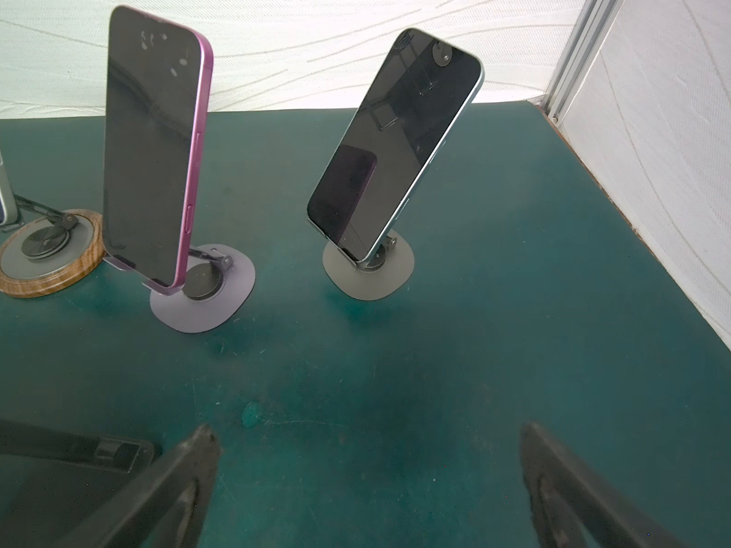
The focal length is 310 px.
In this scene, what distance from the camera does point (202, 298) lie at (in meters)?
0.265

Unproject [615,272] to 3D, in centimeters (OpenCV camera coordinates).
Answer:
(23.7, -0.2, 29.0)

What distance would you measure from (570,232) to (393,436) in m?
0.262

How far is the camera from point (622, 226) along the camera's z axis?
32.1 centimetres

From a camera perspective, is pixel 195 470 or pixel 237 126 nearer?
pixel 195 470

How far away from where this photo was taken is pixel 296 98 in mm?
451

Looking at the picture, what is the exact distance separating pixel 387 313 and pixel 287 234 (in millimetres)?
128

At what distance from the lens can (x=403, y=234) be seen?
12.32 inches

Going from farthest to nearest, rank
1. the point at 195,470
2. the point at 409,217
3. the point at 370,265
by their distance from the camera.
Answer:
the point at 409,217 > the point at 370,265 > the point at 195,470

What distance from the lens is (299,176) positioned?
0.359 metres

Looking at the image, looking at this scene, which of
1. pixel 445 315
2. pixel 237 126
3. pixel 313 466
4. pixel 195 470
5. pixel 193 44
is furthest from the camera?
pixel 237 126

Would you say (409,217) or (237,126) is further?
(237,126)

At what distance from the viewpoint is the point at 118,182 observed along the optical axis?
19.8 centimetres

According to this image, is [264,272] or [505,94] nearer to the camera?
[264,272]

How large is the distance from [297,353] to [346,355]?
0.128 feet

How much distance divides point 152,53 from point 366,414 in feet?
0.800

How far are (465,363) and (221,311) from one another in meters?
0.203

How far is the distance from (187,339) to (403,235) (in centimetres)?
21.0

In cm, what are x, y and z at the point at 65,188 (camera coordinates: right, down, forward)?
(-33.6, -9.0, 34.4)

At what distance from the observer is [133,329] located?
0.252 m

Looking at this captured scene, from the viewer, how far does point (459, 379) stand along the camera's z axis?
0.234 meters

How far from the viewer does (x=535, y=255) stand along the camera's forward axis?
0.300m

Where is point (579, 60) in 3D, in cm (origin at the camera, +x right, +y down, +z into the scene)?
(31.3, -29.4, 43.7)
